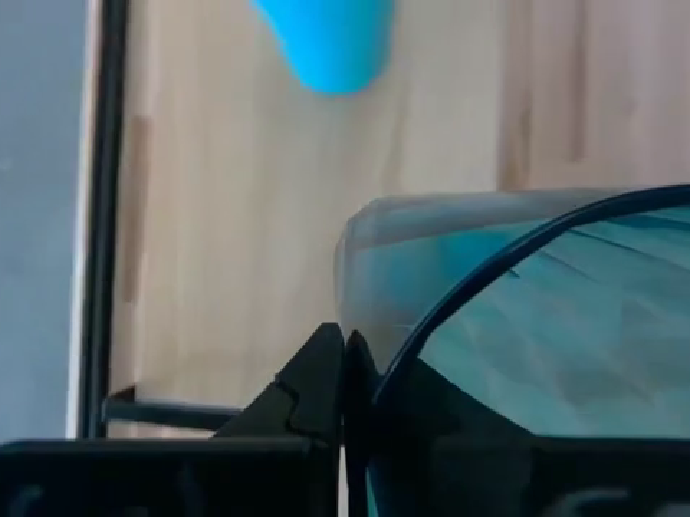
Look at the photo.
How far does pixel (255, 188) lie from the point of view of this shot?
roughly 11.8 in
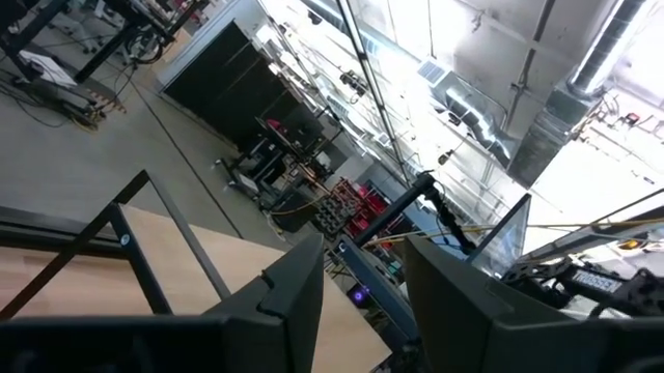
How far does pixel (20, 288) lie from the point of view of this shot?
roughly 12.0 in
